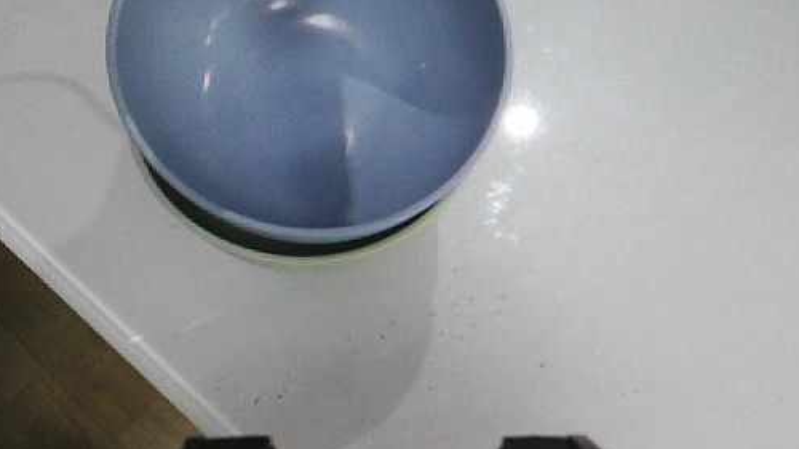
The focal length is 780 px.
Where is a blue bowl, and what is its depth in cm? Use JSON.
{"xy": [312, 112], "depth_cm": 33.7}
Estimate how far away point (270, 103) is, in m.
0.334
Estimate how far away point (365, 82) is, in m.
0.338
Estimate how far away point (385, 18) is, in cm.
32.2
